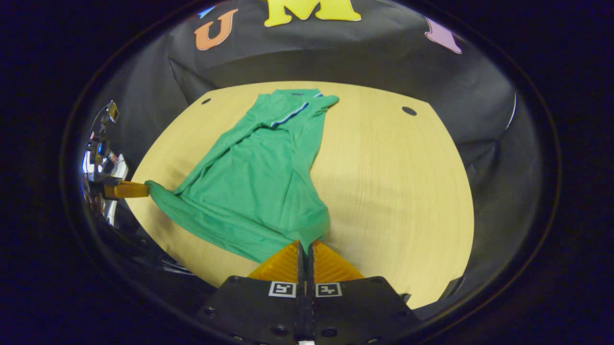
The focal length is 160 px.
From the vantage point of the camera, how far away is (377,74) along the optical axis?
408mm

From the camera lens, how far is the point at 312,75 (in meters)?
0.479

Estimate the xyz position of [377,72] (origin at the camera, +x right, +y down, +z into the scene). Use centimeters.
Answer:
(26.0, -44.1, 40.1)

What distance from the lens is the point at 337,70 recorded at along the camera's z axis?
0.441 meters

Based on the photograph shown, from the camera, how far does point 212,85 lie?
54.3 cm

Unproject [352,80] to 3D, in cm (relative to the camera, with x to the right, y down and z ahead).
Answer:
(17.2, -41.6, 46.1)

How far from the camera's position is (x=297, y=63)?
445mm

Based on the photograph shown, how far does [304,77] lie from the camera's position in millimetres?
492

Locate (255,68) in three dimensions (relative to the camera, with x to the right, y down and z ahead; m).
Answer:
(-0.225, -0.532, 0.476)

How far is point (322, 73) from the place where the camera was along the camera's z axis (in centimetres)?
46.5

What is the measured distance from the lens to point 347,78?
1.506 feet

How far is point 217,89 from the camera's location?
0.571 m
